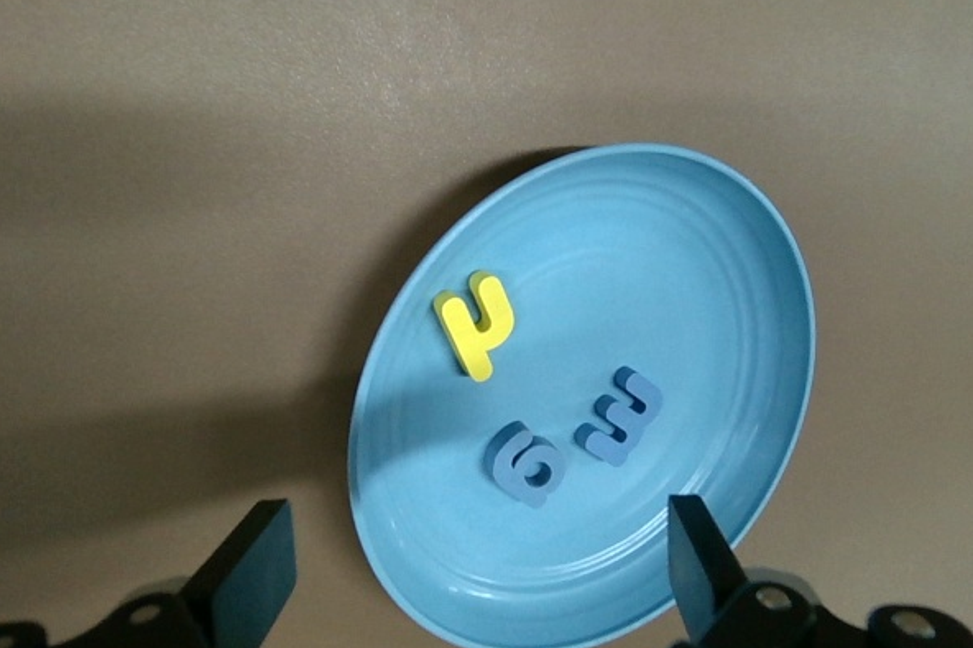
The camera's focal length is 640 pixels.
Work out how the tool tip must move in its own frame to touch the blue plate seen at (640, 255). In centimeters, please. No need to be exact.

6 to the right, then 6 up, then 9 forward

